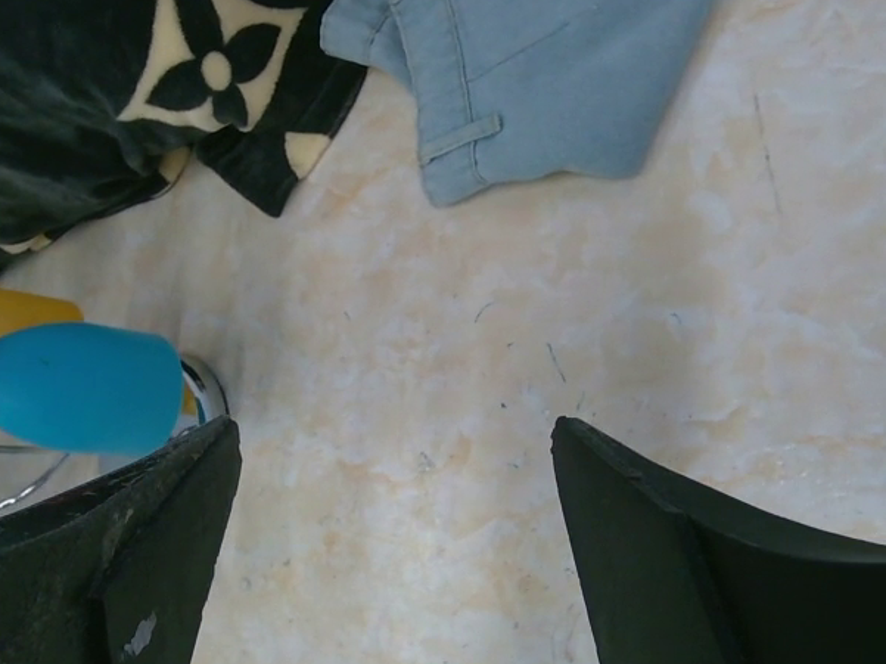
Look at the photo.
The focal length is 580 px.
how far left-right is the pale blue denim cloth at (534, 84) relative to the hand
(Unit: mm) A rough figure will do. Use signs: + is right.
73

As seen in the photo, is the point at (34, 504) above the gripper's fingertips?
no

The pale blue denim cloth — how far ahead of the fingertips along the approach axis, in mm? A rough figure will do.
244

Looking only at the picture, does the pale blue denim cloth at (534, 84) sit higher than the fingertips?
yes

